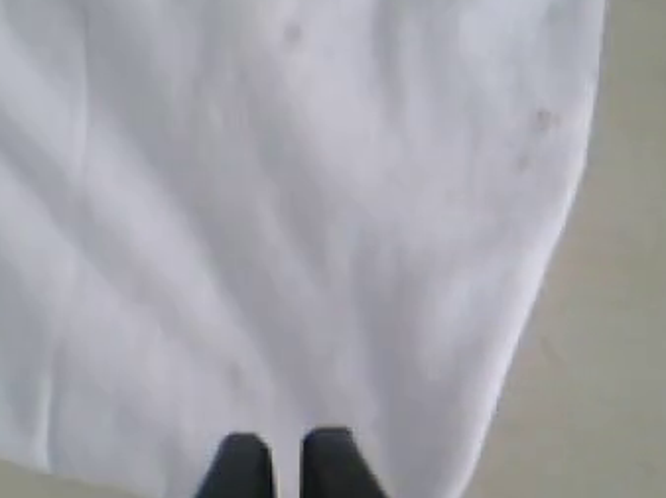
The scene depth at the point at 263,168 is 22.0 cm.
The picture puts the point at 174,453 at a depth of 22.3 cm.
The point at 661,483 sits 21.1 cm from the camera.
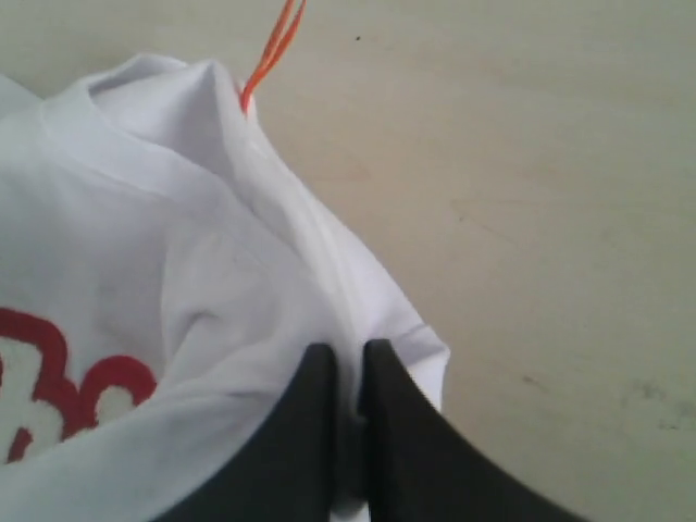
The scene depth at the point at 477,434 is 16.1 cm.
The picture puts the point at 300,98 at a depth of 21.9 cm.
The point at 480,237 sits 17.7 cm from the camera.
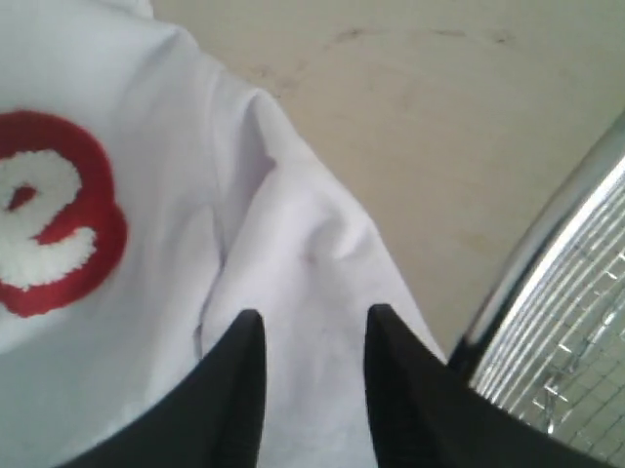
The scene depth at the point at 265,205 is 14.9 cm.
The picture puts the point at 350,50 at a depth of 16.7 cm.
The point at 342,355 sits 16.9 cm from the camera.
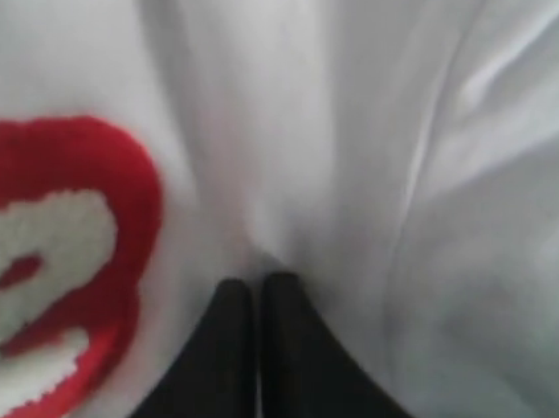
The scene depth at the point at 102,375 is 12.3 cm.
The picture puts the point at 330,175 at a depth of 11.6 cm.
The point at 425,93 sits 11.1 cm from the camera.
